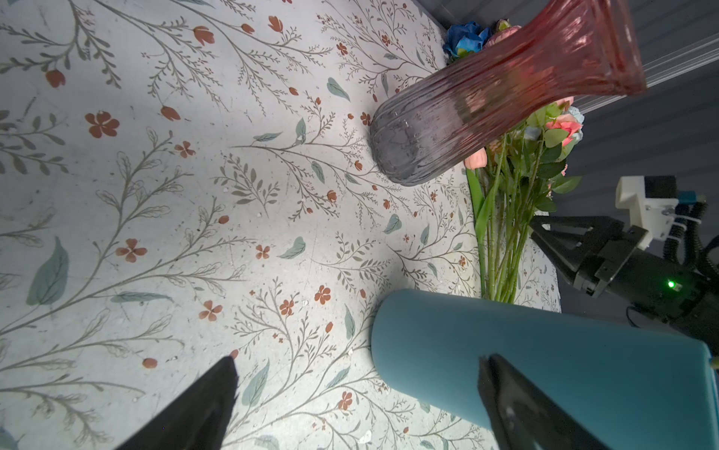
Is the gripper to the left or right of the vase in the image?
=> Left.
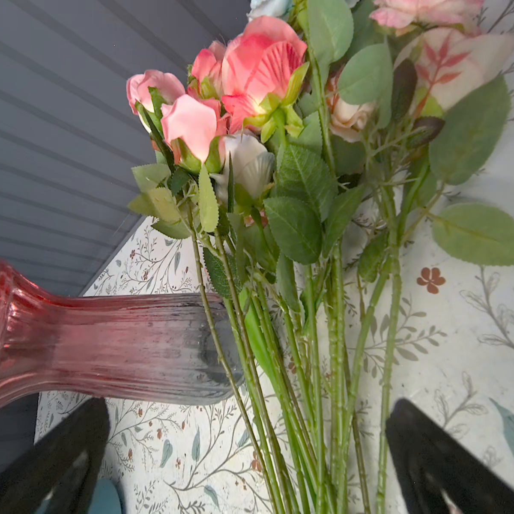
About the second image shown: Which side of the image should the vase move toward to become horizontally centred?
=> Right.
